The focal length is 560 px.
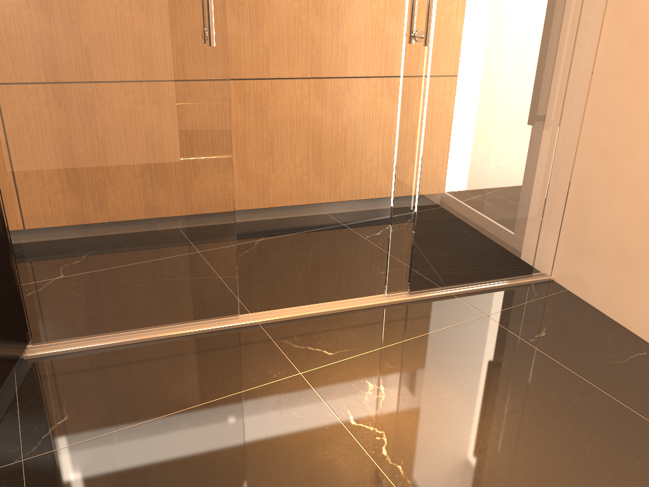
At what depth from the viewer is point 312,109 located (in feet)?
11.7

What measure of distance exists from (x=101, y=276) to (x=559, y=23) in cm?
227

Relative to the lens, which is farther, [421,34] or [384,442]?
[421,34]

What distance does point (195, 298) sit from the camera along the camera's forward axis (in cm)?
249

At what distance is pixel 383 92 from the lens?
3.69 meters

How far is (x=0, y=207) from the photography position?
82.5 inches

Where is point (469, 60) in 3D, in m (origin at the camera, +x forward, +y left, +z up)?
(2.43, -0.63, 0.79)

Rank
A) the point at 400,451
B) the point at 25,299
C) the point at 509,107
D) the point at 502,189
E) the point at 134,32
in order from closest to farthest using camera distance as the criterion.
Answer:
the point at 400,451
the point at 134,32
the point at 25,299
the point at 509,107
the point at 502,189

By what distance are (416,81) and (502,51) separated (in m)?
0.42

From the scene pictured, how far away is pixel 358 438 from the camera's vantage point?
76.0 inches

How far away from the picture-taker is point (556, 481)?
5.83 ft

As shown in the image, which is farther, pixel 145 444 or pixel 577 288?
pixel 577 288

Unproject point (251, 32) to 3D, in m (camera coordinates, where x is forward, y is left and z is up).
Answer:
(3.28, 0.43, 1.23)

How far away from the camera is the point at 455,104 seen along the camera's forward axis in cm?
249

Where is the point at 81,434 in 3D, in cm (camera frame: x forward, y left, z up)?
(192, 83, -65)

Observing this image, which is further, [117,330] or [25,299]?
[117,330]

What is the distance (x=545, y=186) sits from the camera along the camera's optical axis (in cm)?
283

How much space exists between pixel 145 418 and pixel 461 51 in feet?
6.34

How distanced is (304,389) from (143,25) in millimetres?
1465

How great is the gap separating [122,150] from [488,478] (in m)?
1.74

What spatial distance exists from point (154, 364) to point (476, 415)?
128 centimetres

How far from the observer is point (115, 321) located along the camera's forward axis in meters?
2.41

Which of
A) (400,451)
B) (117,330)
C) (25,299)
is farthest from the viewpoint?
(117,330)
